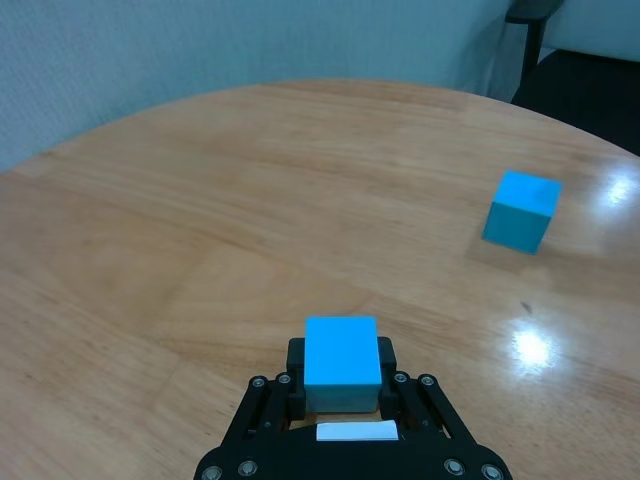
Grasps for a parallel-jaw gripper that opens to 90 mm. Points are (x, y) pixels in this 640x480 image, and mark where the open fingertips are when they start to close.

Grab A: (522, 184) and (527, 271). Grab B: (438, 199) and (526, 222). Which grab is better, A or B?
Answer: A

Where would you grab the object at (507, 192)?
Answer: [[471, 209], [566, 235]]

